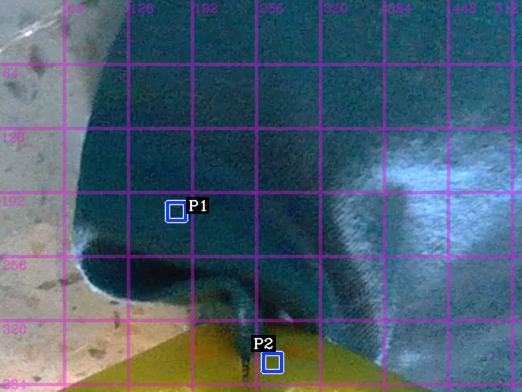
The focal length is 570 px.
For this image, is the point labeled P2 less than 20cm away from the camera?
Yes

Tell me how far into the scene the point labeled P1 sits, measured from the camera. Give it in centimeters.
7.7

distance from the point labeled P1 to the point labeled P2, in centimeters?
2.4

